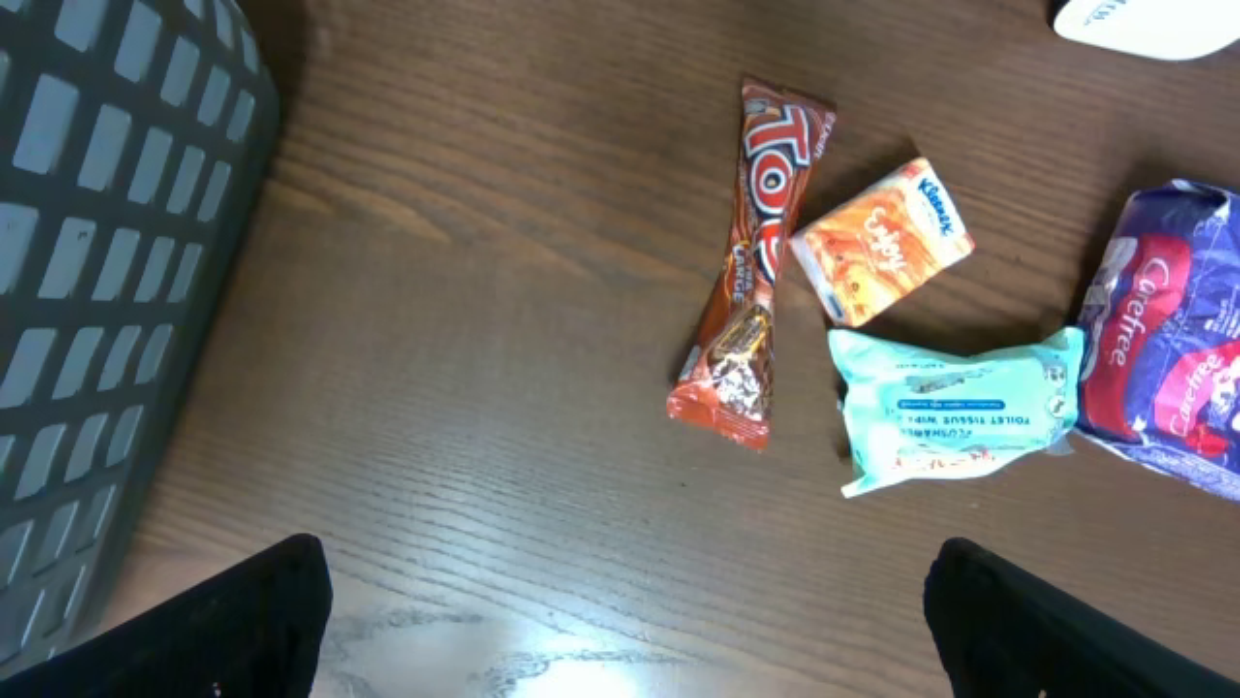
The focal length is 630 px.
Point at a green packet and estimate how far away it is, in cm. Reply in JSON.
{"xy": [950, 413], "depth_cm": 28.7}
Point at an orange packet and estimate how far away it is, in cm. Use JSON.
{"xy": [872, 251], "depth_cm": 29.7}
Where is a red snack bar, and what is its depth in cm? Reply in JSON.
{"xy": [721, 394], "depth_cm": 30.0}
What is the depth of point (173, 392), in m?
0.301
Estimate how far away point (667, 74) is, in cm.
32.1
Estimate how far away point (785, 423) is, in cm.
32.7
